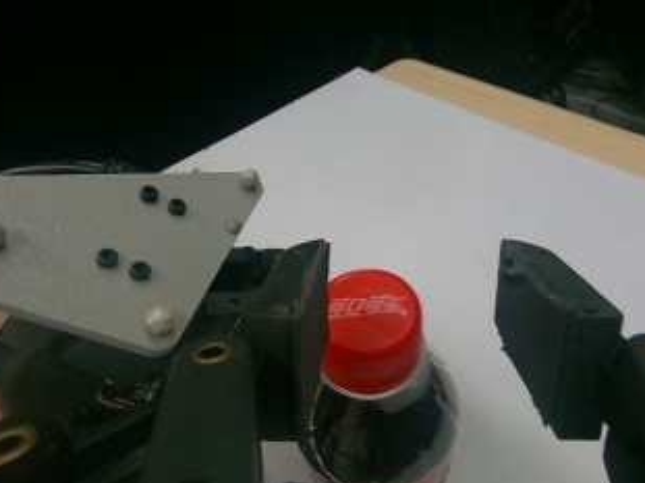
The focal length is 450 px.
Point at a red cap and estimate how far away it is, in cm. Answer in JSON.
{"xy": [376, 343], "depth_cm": 11.6}
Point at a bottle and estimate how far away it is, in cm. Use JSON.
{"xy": [382, 428], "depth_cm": 14.0}
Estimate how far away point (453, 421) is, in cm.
15.4
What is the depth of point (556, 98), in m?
1.63
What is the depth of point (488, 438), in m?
0.27
